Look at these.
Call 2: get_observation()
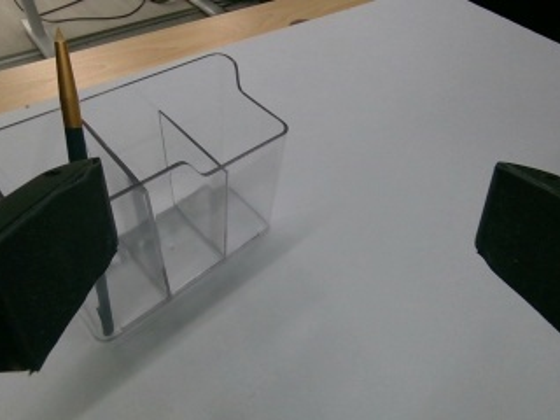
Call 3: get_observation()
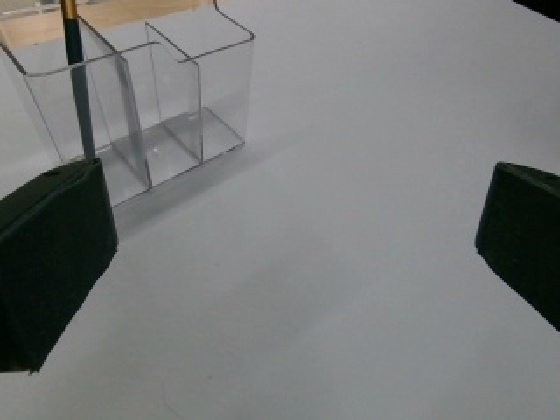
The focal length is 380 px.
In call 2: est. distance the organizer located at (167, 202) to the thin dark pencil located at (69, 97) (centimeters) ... 6.1
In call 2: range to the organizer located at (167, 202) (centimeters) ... 15.9
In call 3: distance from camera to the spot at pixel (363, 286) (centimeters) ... 22.9
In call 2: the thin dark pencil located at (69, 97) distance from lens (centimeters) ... 15.9
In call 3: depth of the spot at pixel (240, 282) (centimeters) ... 22.1
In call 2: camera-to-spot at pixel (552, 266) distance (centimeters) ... 7.3
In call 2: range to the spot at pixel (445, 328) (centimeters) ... 23.1
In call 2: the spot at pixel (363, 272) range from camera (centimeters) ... 24.9
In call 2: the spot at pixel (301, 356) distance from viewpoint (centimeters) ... 21.0
